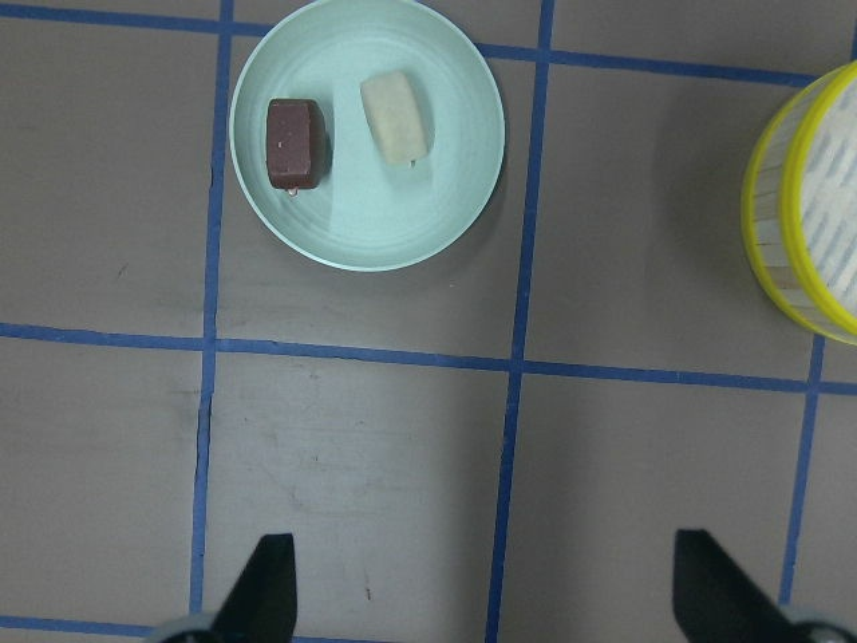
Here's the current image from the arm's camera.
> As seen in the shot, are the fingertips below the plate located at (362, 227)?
Yes
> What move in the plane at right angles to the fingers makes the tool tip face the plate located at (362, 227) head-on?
Left 2.6 in, then up 3.8 in
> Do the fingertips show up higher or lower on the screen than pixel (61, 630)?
Higher
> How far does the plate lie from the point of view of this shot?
Roughly 18.7 in
